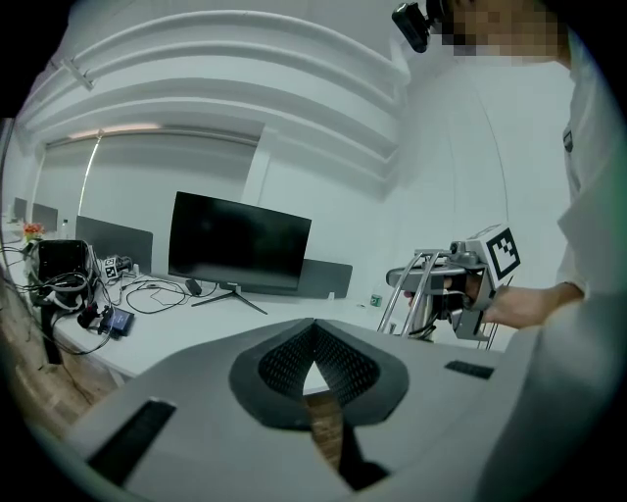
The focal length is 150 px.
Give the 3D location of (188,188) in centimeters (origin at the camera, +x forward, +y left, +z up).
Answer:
(79.8, 86.5, 42.3)

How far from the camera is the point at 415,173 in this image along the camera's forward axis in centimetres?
85.6

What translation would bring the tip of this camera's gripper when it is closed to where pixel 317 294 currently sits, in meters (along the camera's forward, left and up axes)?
(0.800, -0.017, -0.230)

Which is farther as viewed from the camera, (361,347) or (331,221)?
(331,221)

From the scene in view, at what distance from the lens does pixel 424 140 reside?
0.773 meters

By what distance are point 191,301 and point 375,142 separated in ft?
5.154

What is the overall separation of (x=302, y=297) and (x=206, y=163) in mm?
1128

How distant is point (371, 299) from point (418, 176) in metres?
0.887

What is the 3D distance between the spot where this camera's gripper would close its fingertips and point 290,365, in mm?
44

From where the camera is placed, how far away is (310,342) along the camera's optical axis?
0.316 ft

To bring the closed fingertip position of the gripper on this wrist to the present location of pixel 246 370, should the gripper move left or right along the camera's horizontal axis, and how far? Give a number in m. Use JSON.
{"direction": "left", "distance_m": 0.036}

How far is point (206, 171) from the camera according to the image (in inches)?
32.34

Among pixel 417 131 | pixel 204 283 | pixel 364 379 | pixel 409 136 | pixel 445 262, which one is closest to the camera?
pixel 364 379

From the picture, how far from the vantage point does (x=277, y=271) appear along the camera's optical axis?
671 millimetres

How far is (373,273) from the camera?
1.121 m

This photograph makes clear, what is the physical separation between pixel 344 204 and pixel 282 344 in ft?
3.314

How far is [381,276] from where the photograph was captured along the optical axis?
1060 millimetres

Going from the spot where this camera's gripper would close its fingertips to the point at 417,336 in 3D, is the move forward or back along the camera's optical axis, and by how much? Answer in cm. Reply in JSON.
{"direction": "forward", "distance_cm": 6.1}

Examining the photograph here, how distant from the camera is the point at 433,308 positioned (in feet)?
0.581

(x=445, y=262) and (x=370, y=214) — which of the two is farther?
(x=370, y=214)

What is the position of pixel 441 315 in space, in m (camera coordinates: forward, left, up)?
(0.177, -0.198, -0.102)

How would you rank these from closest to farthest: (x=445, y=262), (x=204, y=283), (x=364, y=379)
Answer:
(x=364, y=379), (x=445, y=262), (x=204, y=283)

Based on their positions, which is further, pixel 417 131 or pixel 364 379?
pixel 417 131

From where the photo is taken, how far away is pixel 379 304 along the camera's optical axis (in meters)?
0.792

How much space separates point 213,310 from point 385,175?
1.446 meters

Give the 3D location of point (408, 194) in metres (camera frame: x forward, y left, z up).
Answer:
(0.917, -0.671, 0.395)

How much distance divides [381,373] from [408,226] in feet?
3.554
